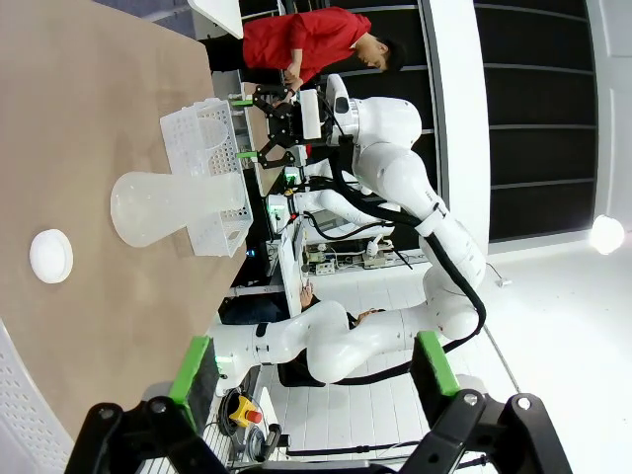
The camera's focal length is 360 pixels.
Tell me if pixel column 394, row 301 is beyond 30 ft from the camera. Yes or no?

No.

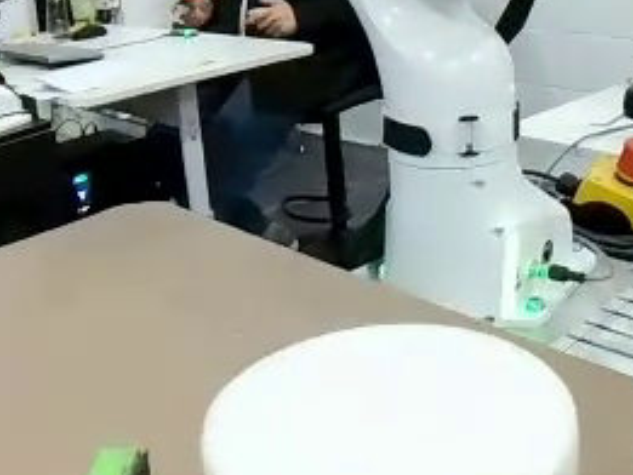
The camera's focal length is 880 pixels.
Tell me if pixel column 617, row 8 is beyond 20 ft from the camera. Yes or no?

No.

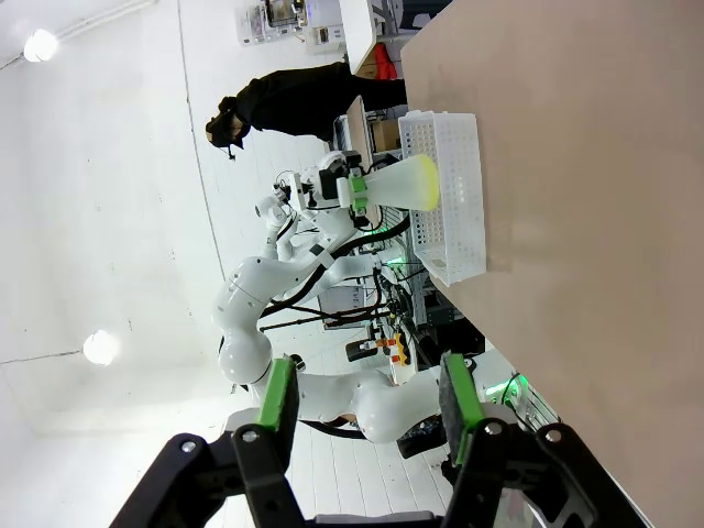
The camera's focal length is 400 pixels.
Tell me if pixel column 145, row 289 is beyond 7.1 ft from the camera. Yes or no?

Yes.

